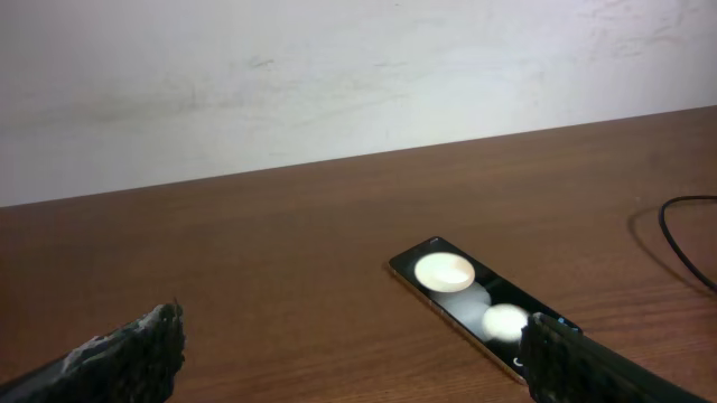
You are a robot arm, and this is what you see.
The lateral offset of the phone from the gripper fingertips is 0.108 metres right.
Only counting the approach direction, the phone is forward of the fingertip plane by 0.170 metres.
